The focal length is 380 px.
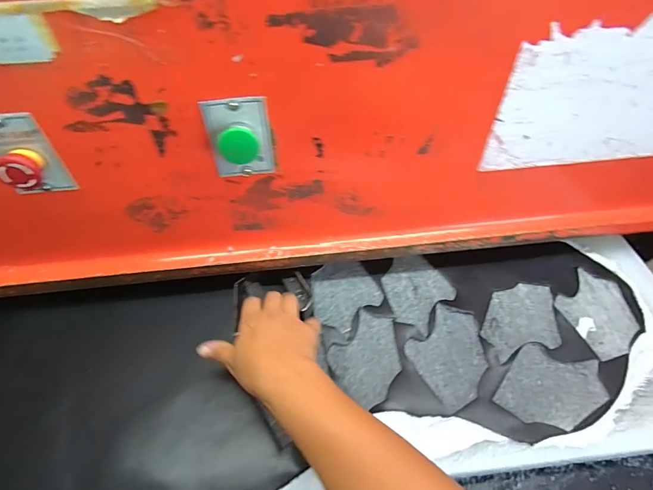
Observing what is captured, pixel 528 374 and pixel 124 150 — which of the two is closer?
pixel 124 150

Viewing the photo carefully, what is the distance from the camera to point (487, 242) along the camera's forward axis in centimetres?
53.4

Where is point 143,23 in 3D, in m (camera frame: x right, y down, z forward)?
(-0.145, -0.176, 0.299)

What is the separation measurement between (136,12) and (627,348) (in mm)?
657

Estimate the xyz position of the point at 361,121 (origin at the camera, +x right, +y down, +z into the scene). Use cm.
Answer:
(3.7, -12.9, 39.3)

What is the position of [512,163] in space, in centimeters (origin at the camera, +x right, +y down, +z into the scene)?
(22.7, -9.9, 45.9)

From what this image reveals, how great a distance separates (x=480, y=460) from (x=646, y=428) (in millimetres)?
198

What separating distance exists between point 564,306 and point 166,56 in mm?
581

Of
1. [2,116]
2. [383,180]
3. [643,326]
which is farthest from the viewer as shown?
[643,326]

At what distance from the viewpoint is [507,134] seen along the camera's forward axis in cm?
42.6

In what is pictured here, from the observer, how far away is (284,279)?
547 millimetres

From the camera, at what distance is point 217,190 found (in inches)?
17.38

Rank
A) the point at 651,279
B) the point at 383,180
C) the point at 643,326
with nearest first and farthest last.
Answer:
the point at 383,180, the point at 643,326, the point at 651,279

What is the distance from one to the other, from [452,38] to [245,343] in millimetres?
354

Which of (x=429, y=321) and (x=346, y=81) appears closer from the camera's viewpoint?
(x=346, y=81)

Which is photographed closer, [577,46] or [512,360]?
[577,46]

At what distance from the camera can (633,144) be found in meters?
0.46

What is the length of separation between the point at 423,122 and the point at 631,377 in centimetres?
41.3

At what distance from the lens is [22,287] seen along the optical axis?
482mm

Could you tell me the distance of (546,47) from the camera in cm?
35.4

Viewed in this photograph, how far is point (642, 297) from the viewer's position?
542 millimetres

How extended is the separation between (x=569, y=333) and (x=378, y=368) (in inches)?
10.44

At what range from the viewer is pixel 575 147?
0.45 metres
